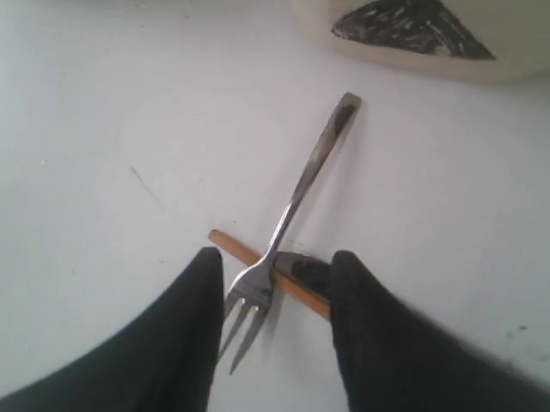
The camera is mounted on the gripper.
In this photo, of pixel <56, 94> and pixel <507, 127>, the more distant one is pixel <56, 94>.
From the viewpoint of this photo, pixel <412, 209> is 23.5 cm away.
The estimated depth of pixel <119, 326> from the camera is 25.3 cm.
